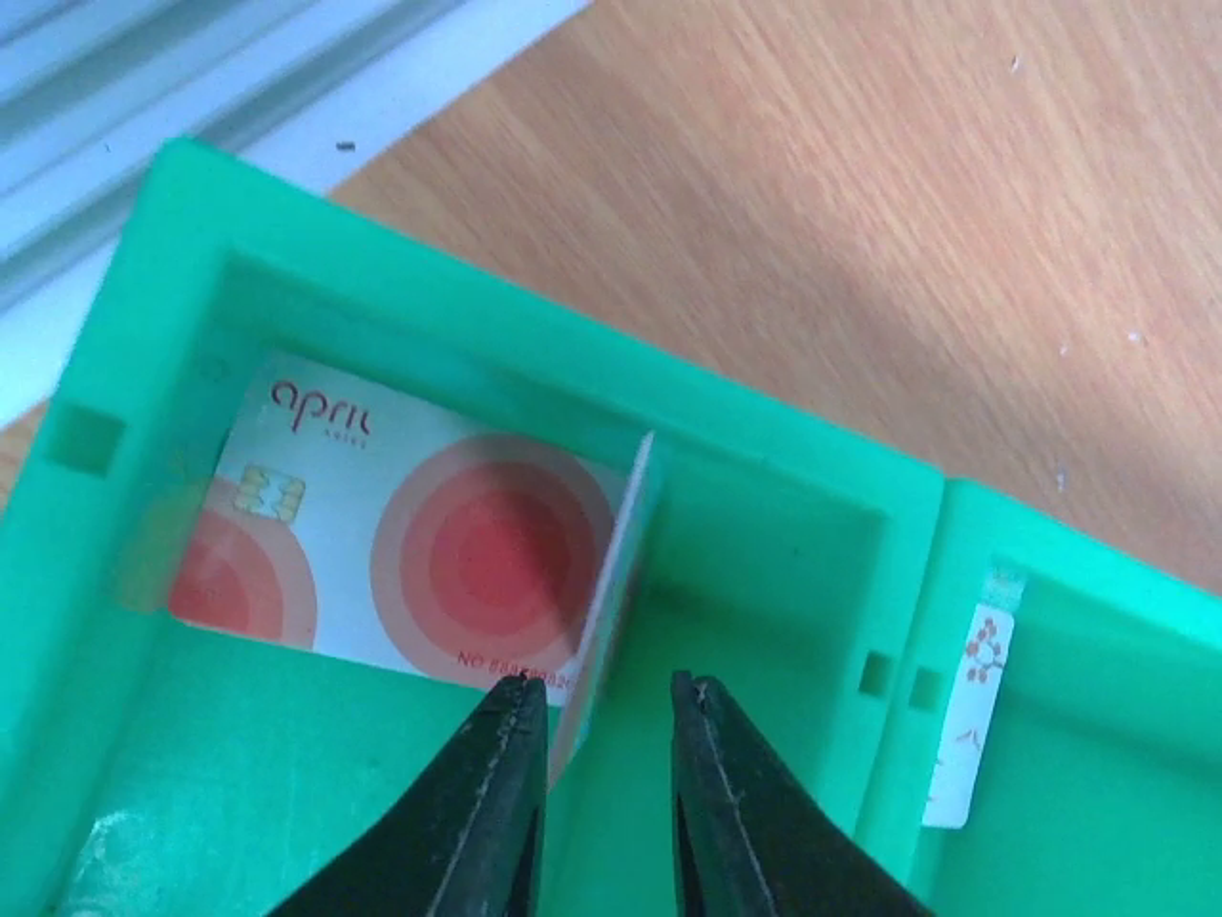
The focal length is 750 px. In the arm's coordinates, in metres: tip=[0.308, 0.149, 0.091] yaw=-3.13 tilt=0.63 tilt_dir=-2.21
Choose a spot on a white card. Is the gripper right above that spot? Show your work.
White card: pixel (986, 648)
Where the gripper would land: (476, 616)
Error right in the picture ≈ 0.148 m
Error up in the picture ≈ -0.019 m
Picture right, in the arm's axes = (cos(yaw), sin(yaw)) = (cos(-3.13), sin(-3.13)) = (-1.000, -0.012)
Picture up, in the arm's axes = (-sin(yaw), cos(yaw)) = (0.012, -1.000)
Move = error right × picture right + error up × picture up = 0.148 × (-1.000, -0.012) + (-0.019) × (0.012, -1.000) = (-0.148, 0.017) m
Target = tip + move = (0.308, 0.149) + (-0.148, 0.017) = (0.160, 0.166) m
Length of the move = √((-0.148)² + 0.017²) = 0.149 m
Lined up (within 0.02 m)? 0.149 ≥ 0.02, so no
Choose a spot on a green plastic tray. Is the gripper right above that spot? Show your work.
Green plastic tray: pixel (188, 768)
Where the gripper would land: (476, 616)
Error right in the picture ≈ -0.057 m
Error up in the picture ≈ -0.028 m
Picture right, in the arm's axes = (cos(yaw), sin(yaw)) = (cos(-3.13), sin(-3.13)) = (-1.000, -0.012)
Picture up, in the arm's axes = (-sin(yaw), cos(yaw)) = (0.012, -1.000)
Move = error right × picture right + error up × picture up = -0.057 × (-1.000, -0.012) + (-0.028) × (0.012, -1.000) = (0.057, 0.029) m
Target = tip + move = (0.308, 0.149) + (0.057, 0.029) = (0.365, 0.178) m
Length of the move = √(0.057² + 0.029²) = 0.064 m
Lined up (within 0.02 m)? 0.064 ≥ 0.02, so no
